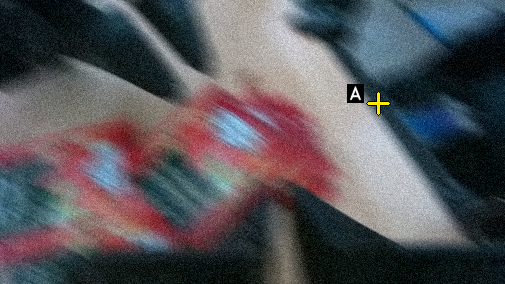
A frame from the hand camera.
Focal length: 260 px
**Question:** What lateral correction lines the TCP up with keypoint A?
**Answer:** right by 0.091 metres

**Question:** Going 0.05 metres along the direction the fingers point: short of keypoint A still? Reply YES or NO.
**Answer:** YES

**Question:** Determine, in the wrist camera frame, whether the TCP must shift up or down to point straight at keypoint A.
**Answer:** up

